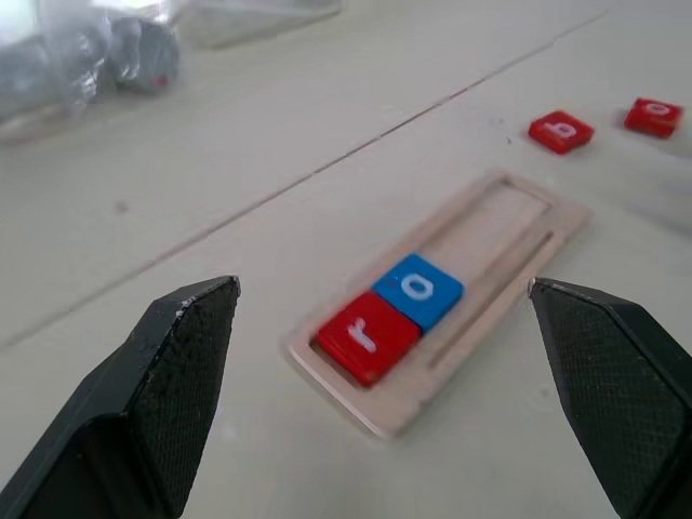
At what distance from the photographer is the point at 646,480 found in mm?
64

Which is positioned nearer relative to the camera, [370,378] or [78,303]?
[370,378]

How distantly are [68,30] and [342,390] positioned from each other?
26.9 centimetres

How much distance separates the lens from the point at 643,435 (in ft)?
0.212

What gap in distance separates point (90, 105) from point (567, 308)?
1.043 ft

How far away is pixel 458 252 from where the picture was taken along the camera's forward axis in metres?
0.202

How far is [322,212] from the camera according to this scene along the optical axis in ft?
0.727

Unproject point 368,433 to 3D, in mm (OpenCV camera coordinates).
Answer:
(8, 58, 145)

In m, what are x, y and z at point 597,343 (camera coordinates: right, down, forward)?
(0.046, 0.015, 0.077)

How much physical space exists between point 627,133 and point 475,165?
116 mm

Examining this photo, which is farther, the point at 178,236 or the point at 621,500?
the point at 178,236

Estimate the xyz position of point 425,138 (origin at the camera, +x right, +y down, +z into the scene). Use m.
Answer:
(0.050, -0.078, 0.266)

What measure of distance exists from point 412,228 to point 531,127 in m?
0.123

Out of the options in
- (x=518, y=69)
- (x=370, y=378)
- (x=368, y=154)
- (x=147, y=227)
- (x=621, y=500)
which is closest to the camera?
(x=621, y=500)

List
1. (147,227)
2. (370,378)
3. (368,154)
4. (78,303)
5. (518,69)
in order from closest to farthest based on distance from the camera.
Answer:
(370,378) → (78,303) → (147,227) → (368,154) → (518,69)

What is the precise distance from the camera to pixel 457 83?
314mm

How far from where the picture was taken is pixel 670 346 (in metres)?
0.067

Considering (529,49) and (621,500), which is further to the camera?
(529,49)

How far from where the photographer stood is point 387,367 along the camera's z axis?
0.159 meters

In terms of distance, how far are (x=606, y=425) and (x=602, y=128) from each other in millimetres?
268

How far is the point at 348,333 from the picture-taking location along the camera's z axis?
16.7cm

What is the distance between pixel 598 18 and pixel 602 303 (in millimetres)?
455

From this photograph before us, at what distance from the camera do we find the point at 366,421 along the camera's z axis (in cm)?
14.8
